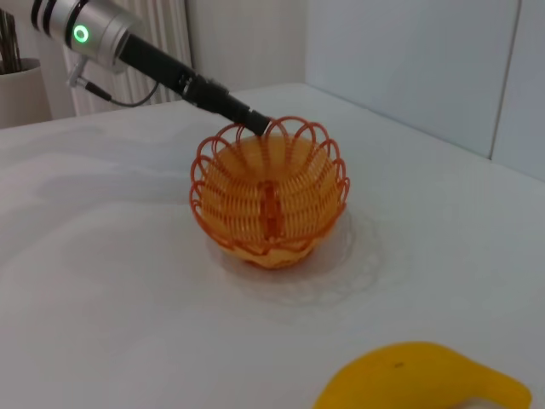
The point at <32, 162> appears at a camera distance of 23 inches.
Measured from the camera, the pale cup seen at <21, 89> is 78 inches away.
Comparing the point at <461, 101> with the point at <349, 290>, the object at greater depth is the point at <461, 101>.
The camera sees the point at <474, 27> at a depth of 21 inches.
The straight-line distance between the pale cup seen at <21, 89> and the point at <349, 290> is 79 inches.
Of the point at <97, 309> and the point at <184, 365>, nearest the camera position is the point at <184, 365>.
